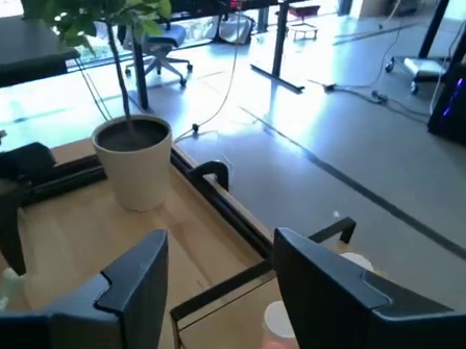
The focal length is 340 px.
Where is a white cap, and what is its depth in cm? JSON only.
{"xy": [276, 319], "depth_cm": 22.3}
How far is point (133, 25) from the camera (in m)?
0.476
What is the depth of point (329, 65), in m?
3.706
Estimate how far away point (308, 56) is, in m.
3.956
